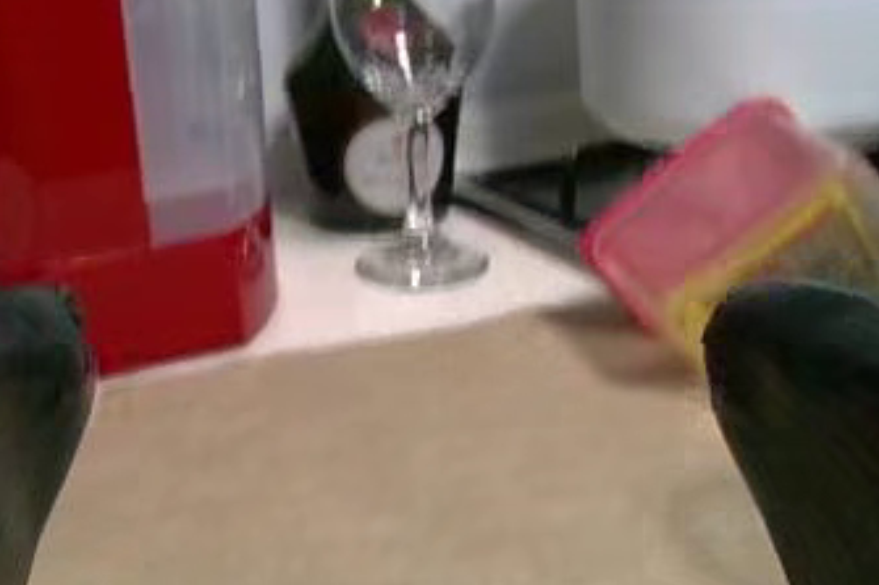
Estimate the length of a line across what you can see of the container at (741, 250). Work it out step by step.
True span ~ 9.0 cm
Edge pixels: (644, 324), (865, 158)
Apparent span = sqrt((865 - 644)**2 + (324 - 158)**2) = 276 px
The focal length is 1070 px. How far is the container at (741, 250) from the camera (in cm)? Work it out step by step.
Depth = focal length * true span / apparent span = 1070 * 9.0 / 276 = 34.9 cm
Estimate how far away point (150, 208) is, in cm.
41.2
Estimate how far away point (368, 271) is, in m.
0.515
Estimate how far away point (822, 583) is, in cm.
8.3
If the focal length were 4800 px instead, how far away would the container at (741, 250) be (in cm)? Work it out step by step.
Depth = focal length * true span / apparent span = 4800 * 9.0 / 276 = 156.5 cm
